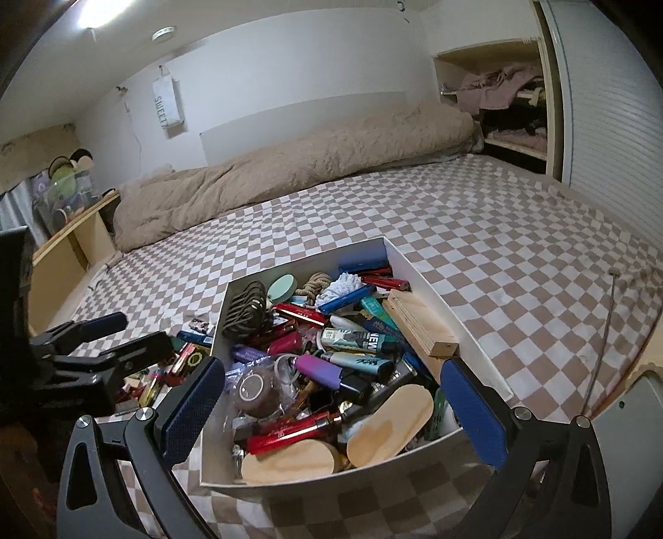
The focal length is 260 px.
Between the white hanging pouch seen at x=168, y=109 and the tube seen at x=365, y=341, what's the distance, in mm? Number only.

1384

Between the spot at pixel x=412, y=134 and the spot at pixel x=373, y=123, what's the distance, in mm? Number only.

206

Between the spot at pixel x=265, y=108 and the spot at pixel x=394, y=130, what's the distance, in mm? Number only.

663

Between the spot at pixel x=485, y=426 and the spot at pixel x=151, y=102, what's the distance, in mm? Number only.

1654

